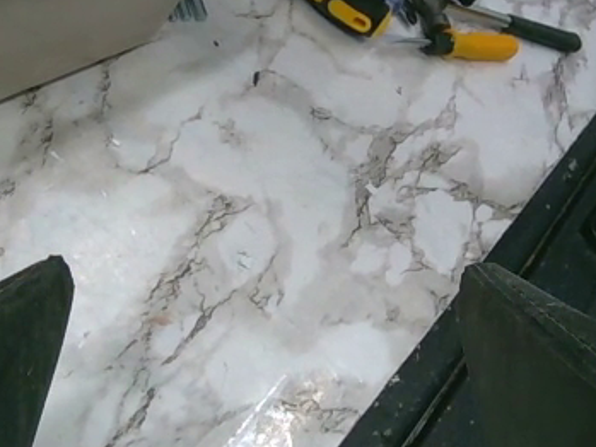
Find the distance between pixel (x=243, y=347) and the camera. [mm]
289 mm.
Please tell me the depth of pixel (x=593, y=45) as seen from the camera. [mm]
568 mm.
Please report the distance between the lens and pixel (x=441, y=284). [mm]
360 mm.
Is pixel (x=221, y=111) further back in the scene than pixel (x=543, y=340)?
Yes.
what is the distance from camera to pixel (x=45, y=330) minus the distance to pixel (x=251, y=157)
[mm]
-200 mm.
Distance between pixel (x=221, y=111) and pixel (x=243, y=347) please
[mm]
122 mm.
